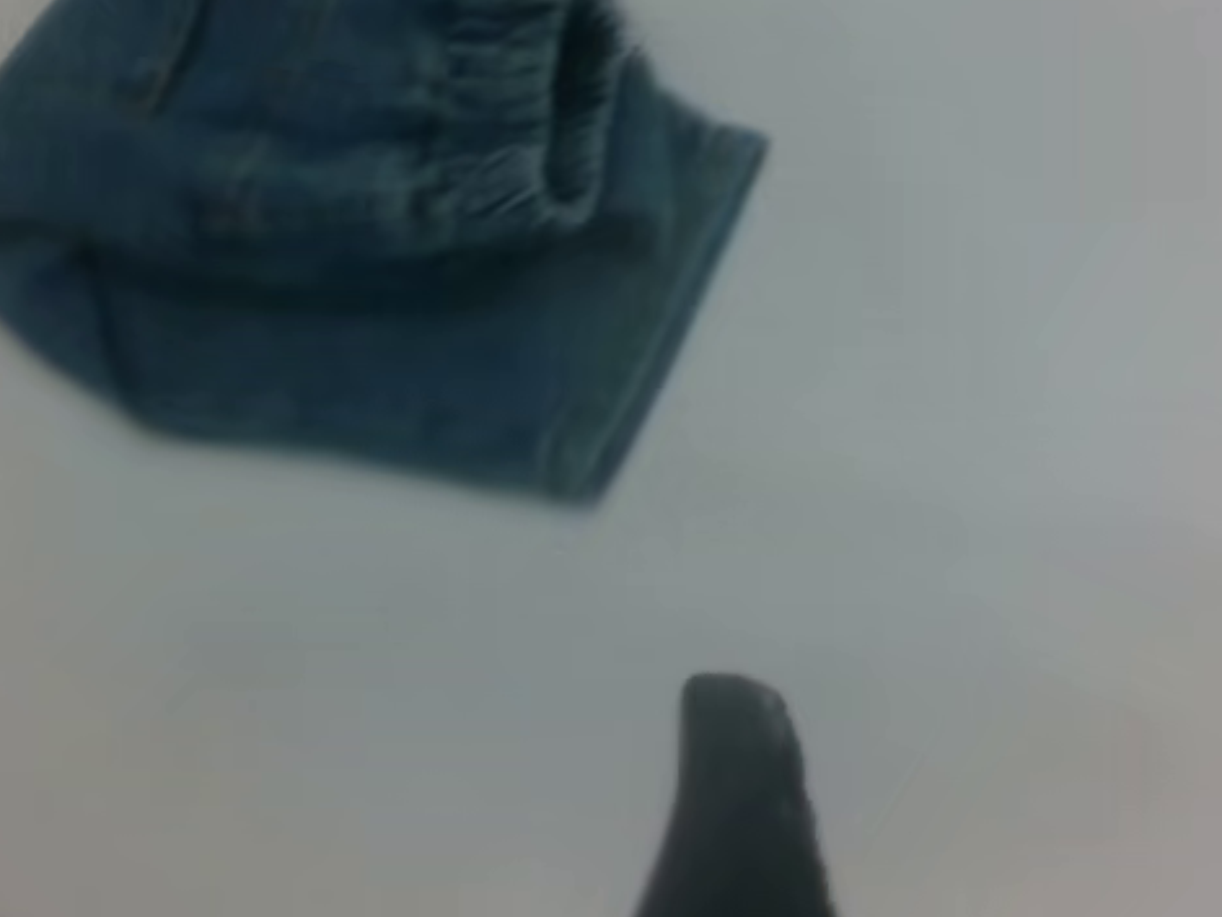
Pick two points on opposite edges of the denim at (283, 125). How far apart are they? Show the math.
True span ≈ 28.0 cm
Endpoints: (44, 14), (692, 315)
Span in pixels = √((692 - 44)² + (315 - 14)²) = 714 px
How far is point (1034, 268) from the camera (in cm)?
59.5
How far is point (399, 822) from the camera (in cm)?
47.4
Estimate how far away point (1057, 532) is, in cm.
52.9
